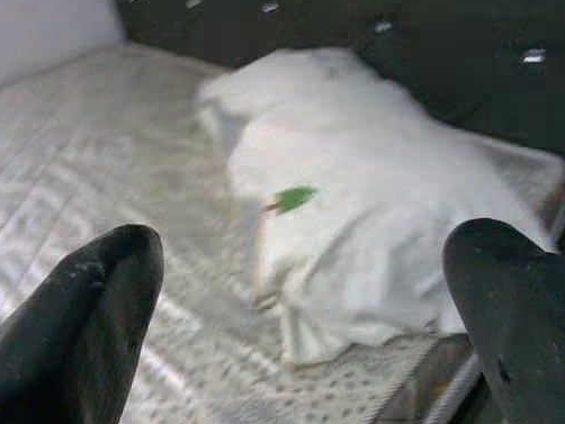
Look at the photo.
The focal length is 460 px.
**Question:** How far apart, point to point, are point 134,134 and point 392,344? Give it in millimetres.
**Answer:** Approx. 700mm

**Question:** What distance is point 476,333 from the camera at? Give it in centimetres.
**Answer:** Approx. 8.9cm

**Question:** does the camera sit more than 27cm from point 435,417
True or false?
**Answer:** True

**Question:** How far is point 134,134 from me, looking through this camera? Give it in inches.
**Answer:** Approx. 37.8in

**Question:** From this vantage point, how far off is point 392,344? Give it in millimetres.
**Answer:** Approx. 506mm

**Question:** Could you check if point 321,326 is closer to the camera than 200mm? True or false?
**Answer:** False

